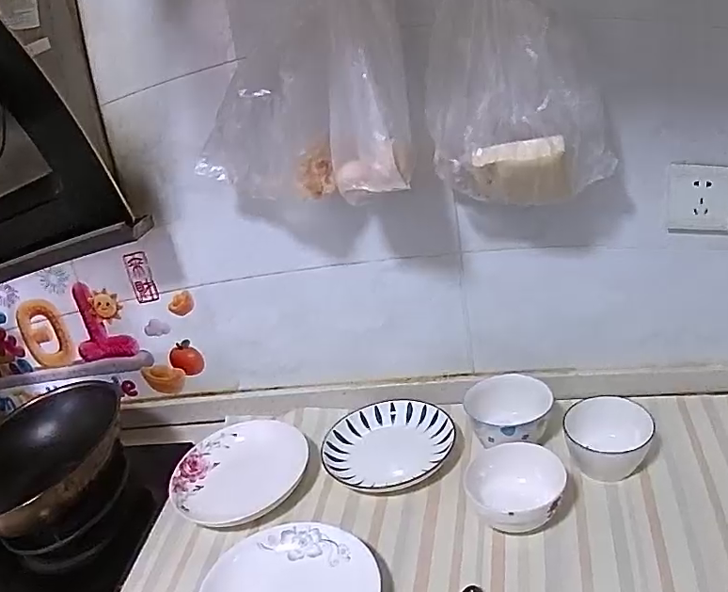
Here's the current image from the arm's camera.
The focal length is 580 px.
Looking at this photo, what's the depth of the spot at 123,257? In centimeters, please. 81.8 cm
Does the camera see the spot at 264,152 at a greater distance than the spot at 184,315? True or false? False
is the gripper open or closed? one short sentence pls can't tell, the gripper's jaws aren't clearly in view.
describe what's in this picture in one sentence a kitchen counter with a striped cover holds three plates and three bowls, with a dark pan on a stove to the left and clear plastic bags hanging against the white tiled wall.
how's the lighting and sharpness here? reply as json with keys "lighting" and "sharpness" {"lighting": "indoor, fairly even with soft shadows", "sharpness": "mostly clear but a little soft"}
